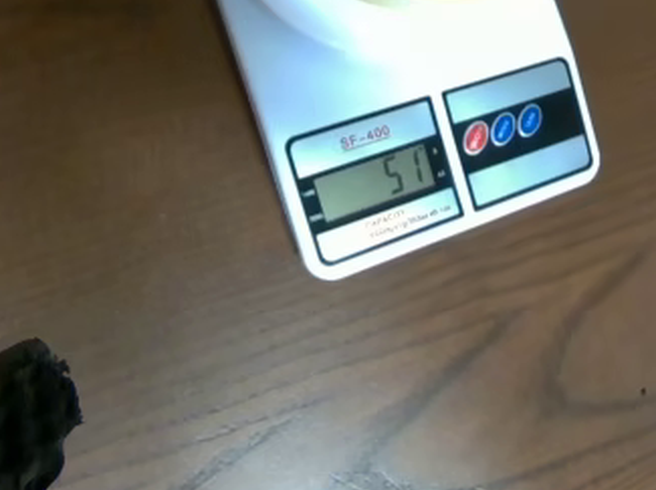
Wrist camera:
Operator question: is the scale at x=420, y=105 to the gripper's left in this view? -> no
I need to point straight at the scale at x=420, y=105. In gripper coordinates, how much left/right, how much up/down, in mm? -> 16 mm right; 33 mm down
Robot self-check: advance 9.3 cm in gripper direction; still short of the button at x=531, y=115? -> yes
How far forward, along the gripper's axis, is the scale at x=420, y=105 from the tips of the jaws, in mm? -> 195 mm
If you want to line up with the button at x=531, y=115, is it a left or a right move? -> right
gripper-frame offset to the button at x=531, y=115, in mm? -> 69 mm right; 44 mm down; 211 mm forward
